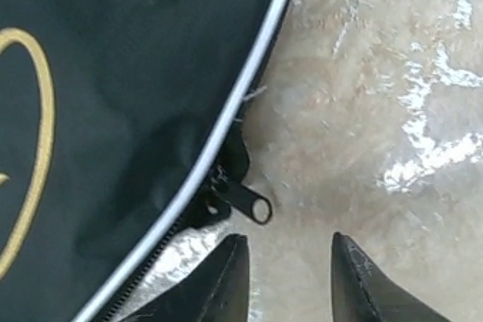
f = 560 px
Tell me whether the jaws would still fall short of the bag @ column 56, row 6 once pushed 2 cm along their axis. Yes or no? yes
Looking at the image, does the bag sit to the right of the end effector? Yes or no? no
